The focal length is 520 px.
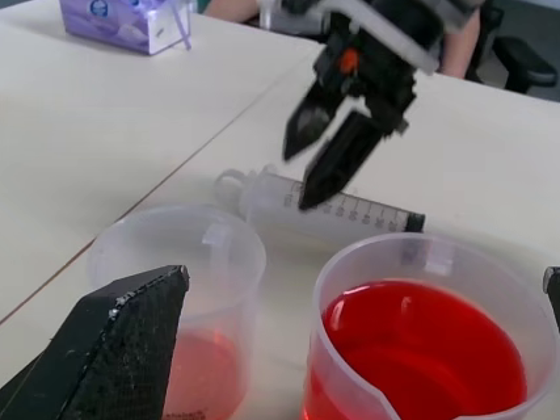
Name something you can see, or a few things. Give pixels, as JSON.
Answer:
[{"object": "small cup", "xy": [189, 310]}]

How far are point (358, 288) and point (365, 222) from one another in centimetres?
11.6

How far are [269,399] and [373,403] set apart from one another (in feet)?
0.392

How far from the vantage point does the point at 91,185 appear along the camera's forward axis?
0.404m

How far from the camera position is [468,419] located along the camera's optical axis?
0.477ft

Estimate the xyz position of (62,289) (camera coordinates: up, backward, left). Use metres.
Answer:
(-0.048, -0.315, 0.130)

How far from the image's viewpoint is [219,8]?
1049 mm

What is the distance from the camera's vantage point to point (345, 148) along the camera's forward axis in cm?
30.4

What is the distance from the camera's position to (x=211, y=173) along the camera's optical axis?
432 mm

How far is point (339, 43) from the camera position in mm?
293

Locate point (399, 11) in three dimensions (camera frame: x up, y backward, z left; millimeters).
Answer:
(101, -265, -61)

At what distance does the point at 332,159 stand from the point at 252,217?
0.310ft

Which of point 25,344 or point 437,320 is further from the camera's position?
point 25,344

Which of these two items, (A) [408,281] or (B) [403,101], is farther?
(B) [403,101]

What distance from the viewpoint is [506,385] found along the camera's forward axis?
0.193 metres

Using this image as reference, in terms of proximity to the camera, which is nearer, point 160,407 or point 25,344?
point 160,407

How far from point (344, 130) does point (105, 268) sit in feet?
0.497

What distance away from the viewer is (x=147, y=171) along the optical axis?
1.403 feet
